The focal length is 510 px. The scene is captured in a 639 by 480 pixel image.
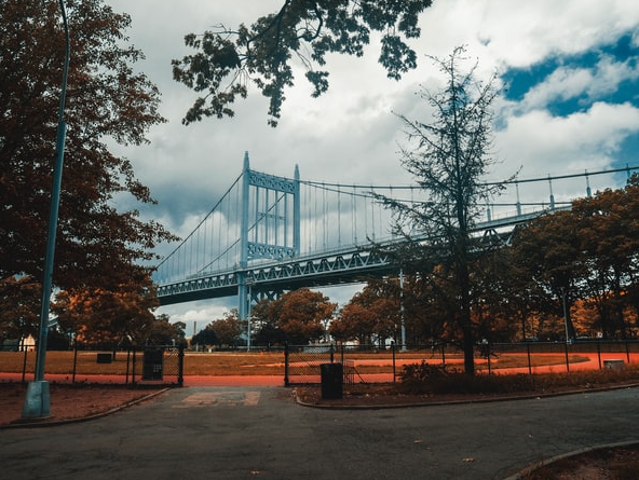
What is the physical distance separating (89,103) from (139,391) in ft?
32.8

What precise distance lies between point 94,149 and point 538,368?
2320 centimetres

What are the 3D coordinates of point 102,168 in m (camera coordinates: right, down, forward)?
(-7.51, -2.46, 17.61)

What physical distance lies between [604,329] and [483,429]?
5004 centimetres

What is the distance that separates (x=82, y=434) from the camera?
921 centimetres

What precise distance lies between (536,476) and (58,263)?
52.3 feet

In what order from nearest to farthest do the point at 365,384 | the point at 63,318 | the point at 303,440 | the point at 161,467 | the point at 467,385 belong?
the point at 161,467, the point at 303,440, the point at 467,385, the point at 365,384, the point at 63,318

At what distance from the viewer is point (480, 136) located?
15846 mm

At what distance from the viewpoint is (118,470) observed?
644 centimetres

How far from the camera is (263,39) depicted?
999 cm

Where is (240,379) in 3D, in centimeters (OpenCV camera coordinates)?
(-348, 612, 2222)

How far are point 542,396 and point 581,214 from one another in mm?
41363

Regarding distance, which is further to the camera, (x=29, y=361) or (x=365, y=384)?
(x=29, y=361)

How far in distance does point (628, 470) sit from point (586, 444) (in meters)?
2.24

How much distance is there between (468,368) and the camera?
15.0 m

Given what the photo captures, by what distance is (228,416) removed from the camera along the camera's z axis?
11212 mm

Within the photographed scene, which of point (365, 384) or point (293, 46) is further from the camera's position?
point (365, 384)

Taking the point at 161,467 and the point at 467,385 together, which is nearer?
the point at 161,467

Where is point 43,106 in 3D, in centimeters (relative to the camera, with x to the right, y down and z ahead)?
(-848, -411, 1573)

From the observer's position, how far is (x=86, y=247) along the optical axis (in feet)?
56.4

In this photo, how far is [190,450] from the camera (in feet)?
25.2

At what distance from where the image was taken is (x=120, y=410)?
12.5 meters

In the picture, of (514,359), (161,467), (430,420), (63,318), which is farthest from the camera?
(63,318)
